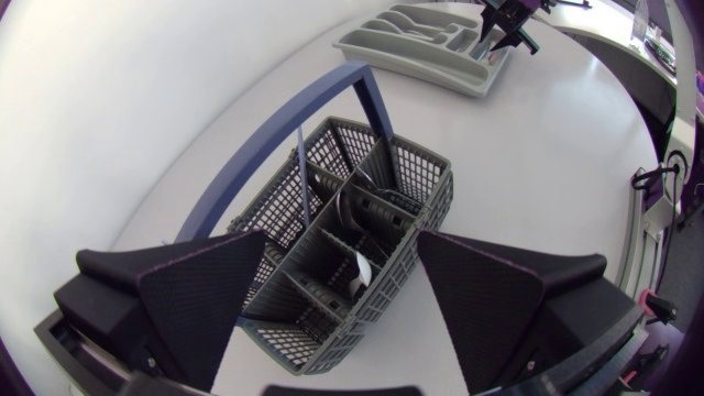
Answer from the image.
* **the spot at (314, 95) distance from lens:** 146 millimetres
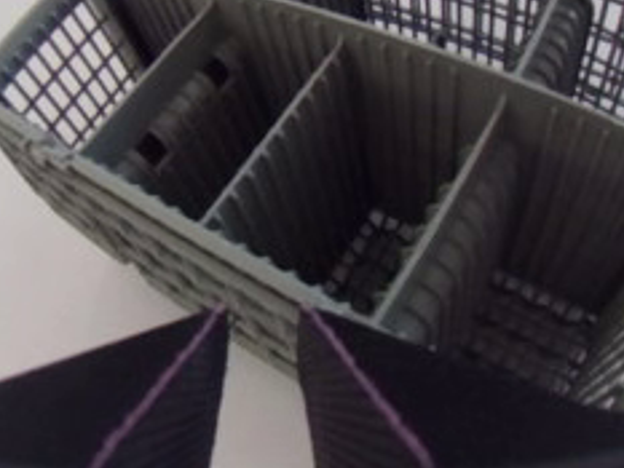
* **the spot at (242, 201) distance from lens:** 164 millimetres
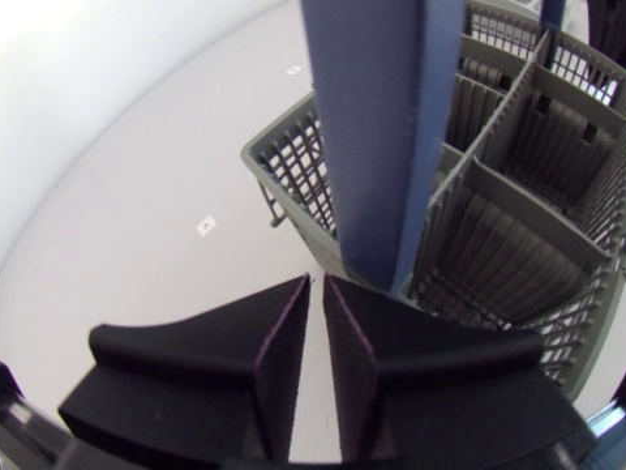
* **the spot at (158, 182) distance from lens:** 306 millimetres
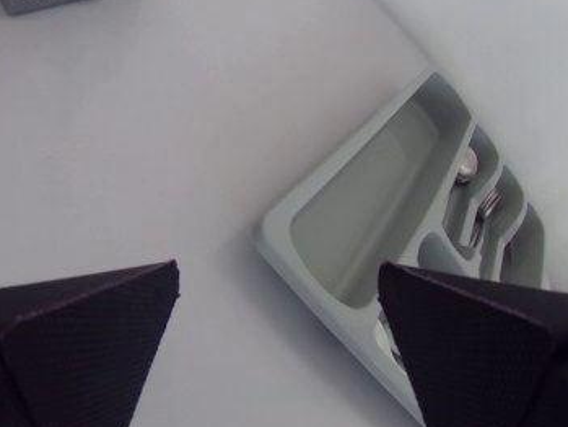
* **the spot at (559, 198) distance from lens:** 582 millimetres
